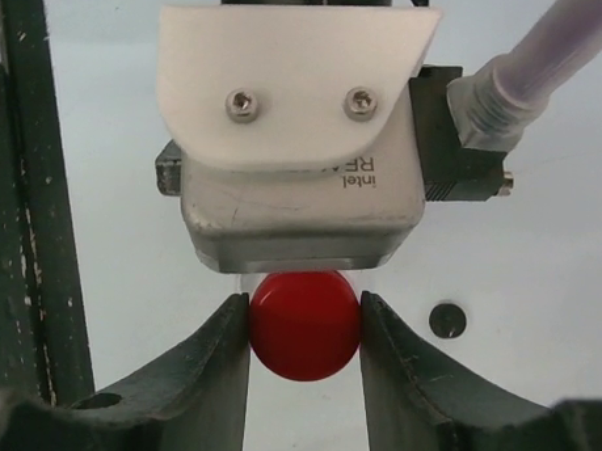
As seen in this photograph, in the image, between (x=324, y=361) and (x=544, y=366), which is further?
(x=544, y=366)

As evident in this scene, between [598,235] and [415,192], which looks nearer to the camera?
[415,192]

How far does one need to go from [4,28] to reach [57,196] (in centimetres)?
13.5

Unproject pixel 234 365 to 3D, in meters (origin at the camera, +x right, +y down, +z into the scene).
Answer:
(-0.015, 0.031, 0.113)

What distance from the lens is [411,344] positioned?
0.10m

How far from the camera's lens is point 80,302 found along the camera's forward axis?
36.6 centimetres

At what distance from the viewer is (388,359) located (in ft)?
0.32

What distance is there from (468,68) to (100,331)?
0.40 m

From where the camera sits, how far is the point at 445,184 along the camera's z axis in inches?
3.55

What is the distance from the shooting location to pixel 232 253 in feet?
0.31

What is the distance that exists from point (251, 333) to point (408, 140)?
7.2 cm

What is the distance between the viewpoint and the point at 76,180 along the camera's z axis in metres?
0.38

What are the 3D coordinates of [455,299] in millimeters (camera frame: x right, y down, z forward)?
(135, 65, 443)

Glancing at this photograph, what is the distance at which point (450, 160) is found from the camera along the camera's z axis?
89mm

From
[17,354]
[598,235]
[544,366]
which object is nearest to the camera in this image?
[17,354]

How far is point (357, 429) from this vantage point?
1.306ft

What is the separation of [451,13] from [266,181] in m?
0.49

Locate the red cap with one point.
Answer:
(303, 327)
